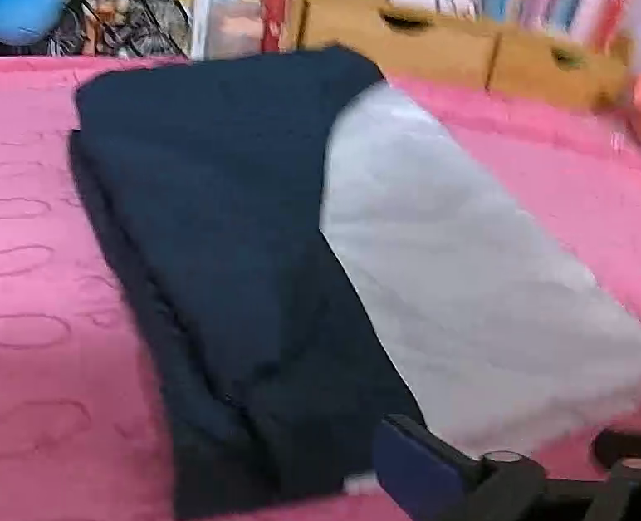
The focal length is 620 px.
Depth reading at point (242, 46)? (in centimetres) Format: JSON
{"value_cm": 58.1}

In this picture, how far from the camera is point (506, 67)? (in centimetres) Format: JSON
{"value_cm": 68.8}

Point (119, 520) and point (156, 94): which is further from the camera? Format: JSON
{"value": "point (156, 94)"}

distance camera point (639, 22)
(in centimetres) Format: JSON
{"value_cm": 72.6}

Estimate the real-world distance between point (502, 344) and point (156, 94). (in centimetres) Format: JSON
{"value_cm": 21.1}

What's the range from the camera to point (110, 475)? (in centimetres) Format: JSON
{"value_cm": 18.7}

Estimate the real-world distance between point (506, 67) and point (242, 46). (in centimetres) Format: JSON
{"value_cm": 31.6}

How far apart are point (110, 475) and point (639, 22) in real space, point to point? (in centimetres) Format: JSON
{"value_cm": 84.0}

